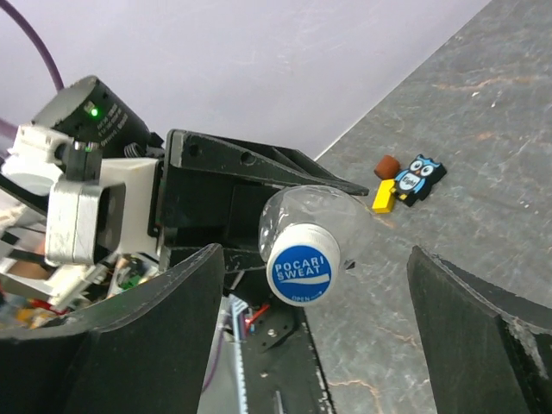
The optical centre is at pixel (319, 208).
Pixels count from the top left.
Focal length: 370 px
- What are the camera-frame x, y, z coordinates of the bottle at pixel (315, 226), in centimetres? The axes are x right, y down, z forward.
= [-0.2, 0.8, 16.9]
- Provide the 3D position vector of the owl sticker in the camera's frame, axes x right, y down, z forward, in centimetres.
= [13.8, -4.6, 48.9]
